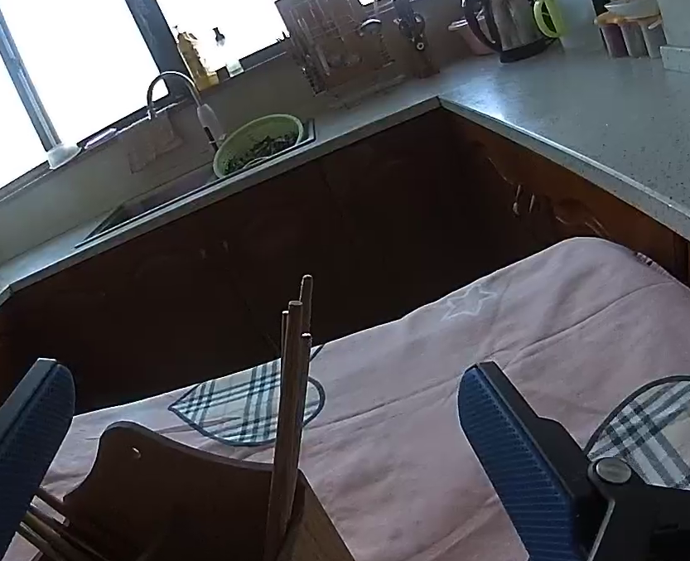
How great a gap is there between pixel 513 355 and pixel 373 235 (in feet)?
3.020

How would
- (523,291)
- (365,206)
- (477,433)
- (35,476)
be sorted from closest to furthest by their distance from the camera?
(35,476) → (477,433) → (523,291) → (365,206)

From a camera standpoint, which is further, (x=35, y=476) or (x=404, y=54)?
(x=404, y=54)

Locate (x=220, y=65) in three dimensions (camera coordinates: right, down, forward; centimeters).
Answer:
(-42.4, -75.2, 163.7)

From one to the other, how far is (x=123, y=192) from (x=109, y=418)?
4.495 feet

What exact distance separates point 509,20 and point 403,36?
37.8 cm

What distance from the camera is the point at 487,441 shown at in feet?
0.349

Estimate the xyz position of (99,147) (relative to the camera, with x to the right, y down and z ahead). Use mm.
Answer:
(-885, -477, 1651)

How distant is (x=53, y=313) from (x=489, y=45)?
1.452 m

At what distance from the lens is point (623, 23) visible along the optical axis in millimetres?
754

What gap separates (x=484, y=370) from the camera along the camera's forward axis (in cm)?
11.4

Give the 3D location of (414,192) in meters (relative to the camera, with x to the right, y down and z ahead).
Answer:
(0.176, -0.215, 1.254)

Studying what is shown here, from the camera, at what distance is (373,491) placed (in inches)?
13.14

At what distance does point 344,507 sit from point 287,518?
16.1 cm

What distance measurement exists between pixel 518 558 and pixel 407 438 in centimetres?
13.8

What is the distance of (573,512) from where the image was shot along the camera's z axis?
7.3 cm

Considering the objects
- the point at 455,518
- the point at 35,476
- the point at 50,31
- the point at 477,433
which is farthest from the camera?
the point at 50,31

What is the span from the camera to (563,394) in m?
0.337

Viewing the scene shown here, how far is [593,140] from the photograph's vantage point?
0.565 m

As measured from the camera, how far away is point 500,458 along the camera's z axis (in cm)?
10.0

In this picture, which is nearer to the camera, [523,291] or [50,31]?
[523,291]

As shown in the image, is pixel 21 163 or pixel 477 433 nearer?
pixel 477 433

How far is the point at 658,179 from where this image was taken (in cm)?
42.1
